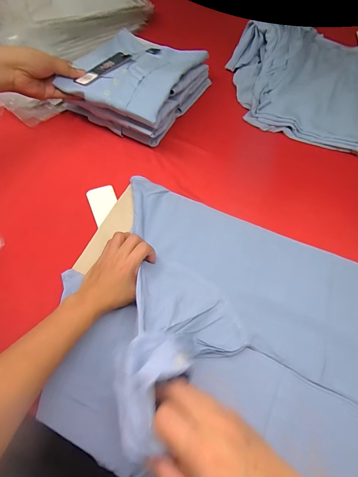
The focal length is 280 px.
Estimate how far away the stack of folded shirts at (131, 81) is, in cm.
58.3
